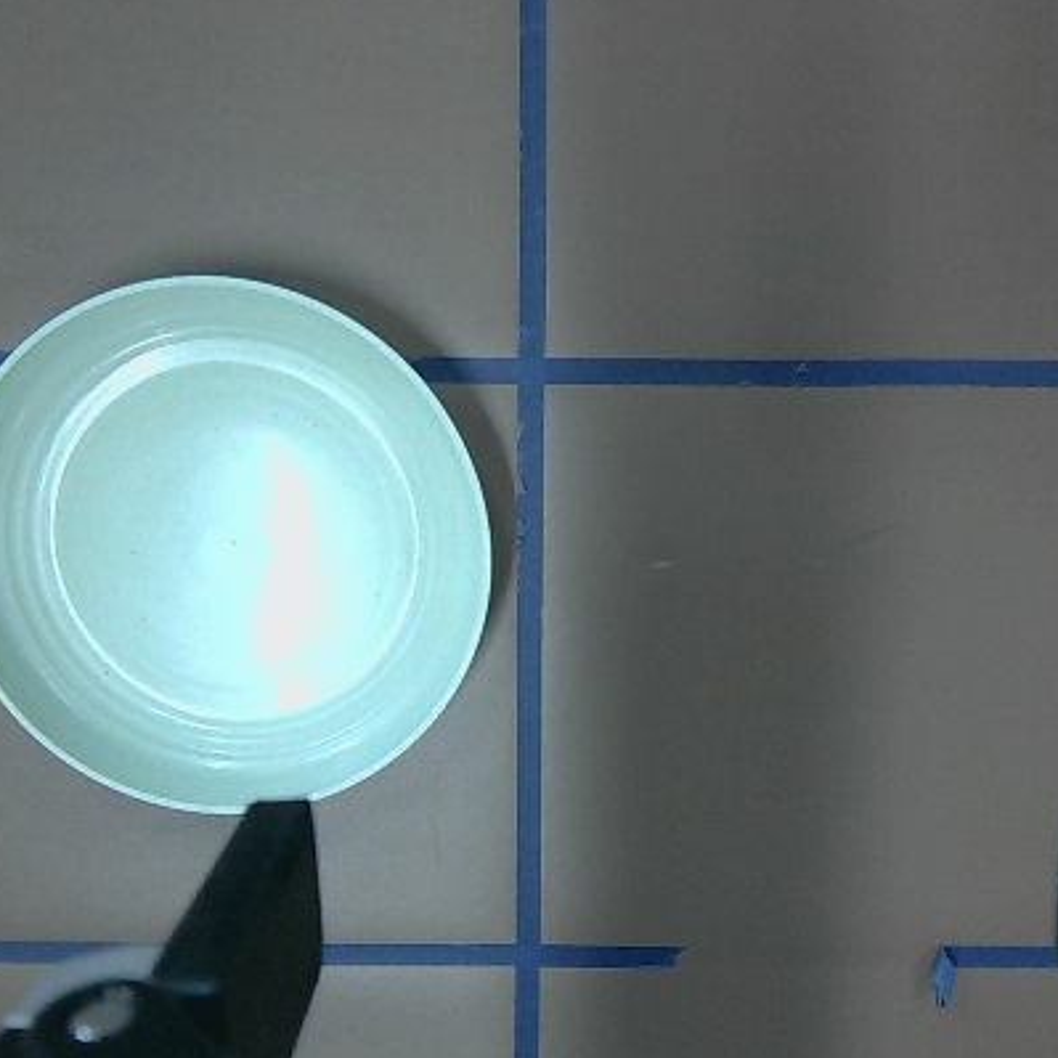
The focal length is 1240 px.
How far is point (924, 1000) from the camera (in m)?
0.507
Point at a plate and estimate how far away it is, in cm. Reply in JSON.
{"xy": [218, 542], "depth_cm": 46.5}
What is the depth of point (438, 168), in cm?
44.3
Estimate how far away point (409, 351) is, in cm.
45.6
